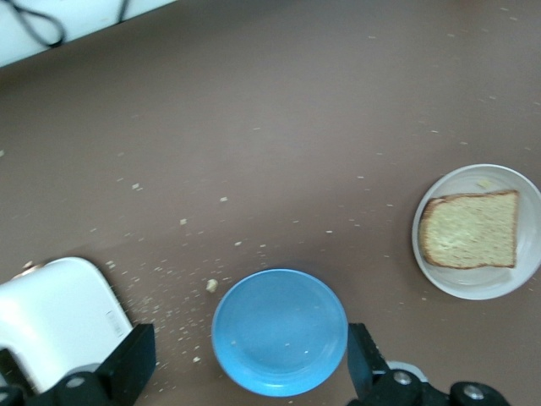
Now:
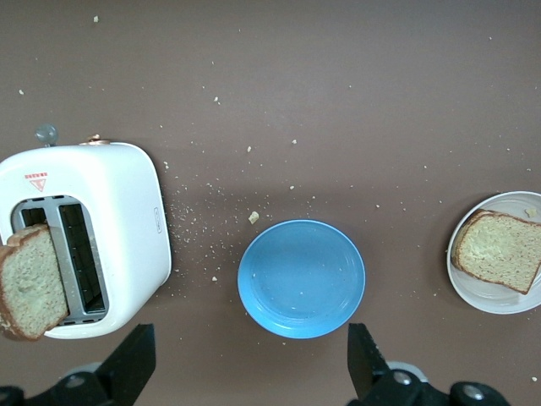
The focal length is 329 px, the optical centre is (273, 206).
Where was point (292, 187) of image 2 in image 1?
[237, 243]
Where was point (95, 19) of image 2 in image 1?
[1, 153]
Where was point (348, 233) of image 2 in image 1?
[311, 267]
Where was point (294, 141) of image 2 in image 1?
[224, 199]
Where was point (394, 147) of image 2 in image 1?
[322, 170]
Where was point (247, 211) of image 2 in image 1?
[203, 282]
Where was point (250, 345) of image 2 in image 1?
out of view
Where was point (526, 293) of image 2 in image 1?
[514, 265]
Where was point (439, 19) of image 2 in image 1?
[316, 39]
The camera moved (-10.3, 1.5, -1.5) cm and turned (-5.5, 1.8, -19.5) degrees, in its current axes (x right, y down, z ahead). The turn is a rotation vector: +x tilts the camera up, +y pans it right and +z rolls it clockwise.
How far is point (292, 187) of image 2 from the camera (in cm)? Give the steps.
In image 1: (237, 243)
Lens distortion: small
Corrected for the turn = (237, 243) rotated by (5.5, -1.8, 19.5) degrees = (222, 196)
Shift in x = 222 - 292 = -70 px
Pixels from centre = 222 - 273 = -51 px
Depth = (focal length * move right - pixels from centre * move ahead) / shift = (329 * (-10.3) - (-51) * (-1.5)) / (-70) = (-3388.7 - 76.5) / (-70) = -3465.2 / (-70) = 49.5 cm
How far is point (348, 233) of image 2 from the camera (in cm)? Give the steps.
In image 1: (311, 267)
Lens distortion: small
Corrected for the turn = (311, 267) rotated by (5.5, -1.8, 19.5) degrees = (283, 243)
Shift in x = 283 - 348 = -65 px
Pixels from centre = 283 - 273 = 10 px
Depth = (focal length * move right - pixels from centre * move ahead) / shift = (329 * (-10.3) - 10 * (-1.5)) / (-65) = (-3388.7 - (-15)) / (-65) = -3373.7 / (-65) = 51.9 cm
